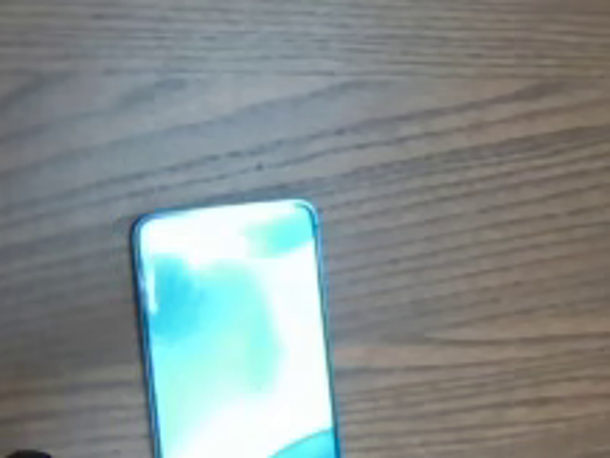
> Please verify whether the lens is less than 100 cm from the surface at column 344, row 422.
Yes
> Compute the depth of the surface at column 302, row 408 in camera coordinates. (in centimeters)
About 41.1 cm
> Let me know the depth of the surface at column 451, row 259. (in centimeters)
About 43.6 cm
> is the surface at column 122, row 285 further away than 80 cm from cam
No
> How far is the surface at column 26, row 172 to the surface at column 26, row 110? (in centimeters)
About 2.5 cm
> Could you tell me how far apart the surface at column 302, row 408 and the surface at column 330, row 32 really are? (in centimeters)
About 16.8 cm
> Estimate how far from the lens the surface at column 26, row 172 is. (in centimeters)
About 39.3 cm
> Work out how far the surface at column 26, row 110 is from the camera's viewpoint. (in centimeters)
About 39.3 cm
